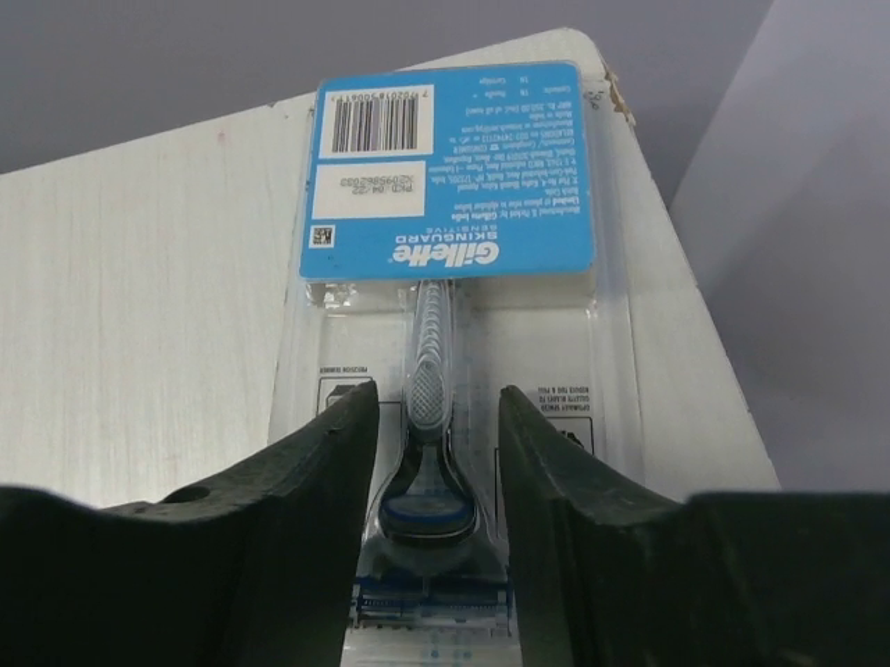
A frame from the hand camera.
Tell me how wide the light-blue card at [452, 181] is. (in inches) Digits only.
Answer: 3.1
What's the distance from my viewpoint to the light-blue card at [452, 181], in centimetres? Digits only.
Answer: 14.8
